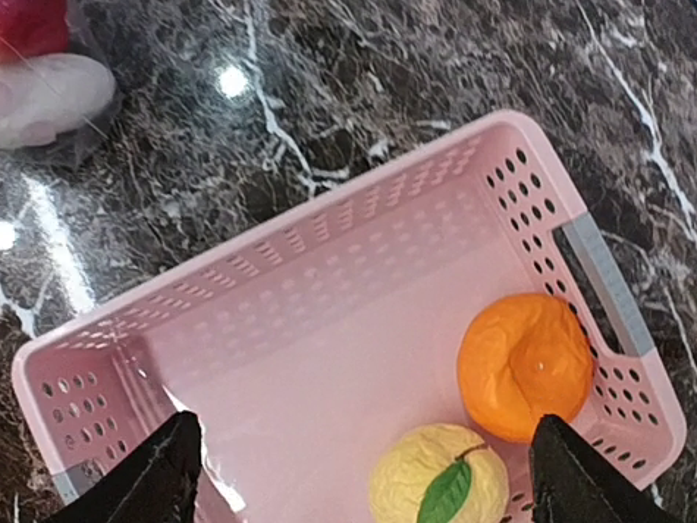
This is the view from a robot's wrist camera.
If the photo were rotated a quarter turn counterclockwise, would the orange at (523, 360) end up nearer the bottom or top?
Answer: Top.
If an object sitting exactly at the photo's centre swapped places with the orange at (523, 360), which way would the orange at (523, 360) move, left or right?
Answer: Left.
